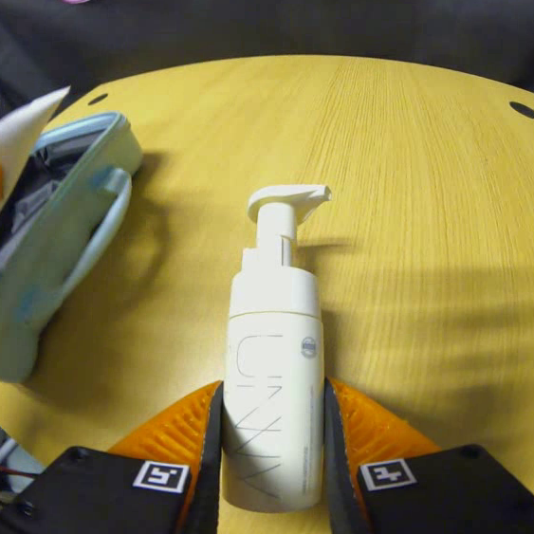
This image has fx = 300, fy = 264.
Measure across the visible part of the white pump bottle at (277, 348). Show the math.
True size ≈ 4.2 cm
Opposite edges: (225, 347), (322, 349)
Apparent size = √((322 - 225)² + (349 - 347)²) = 97 px
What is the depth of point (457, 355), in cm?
17.5
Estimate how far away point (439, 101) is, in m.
0.350
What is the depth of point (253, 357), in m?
0.120
